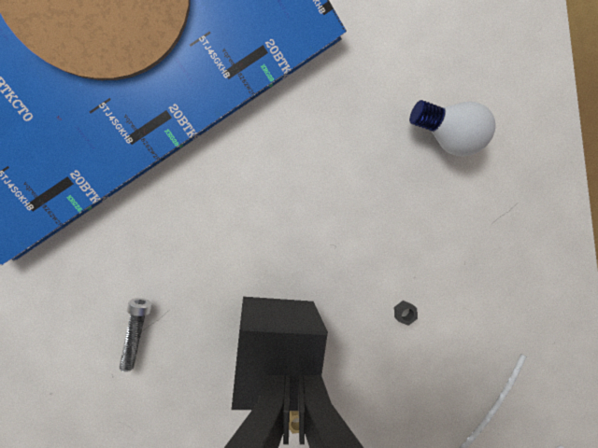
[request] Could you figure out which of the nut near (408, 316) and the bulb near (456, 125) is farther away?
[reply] The nut.
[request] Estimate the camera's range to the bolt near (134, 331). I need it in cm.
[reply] 18.3 cm.
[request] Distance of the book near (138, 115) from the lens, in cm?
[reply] 16.7 cm.
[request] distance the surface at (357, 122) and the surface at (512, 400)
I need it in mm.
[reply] 228 mm.
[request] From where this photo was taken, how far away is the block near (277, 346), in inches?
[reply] 6.3 in.
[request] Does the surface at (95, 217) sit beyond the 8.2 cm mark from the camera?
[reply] Yes.
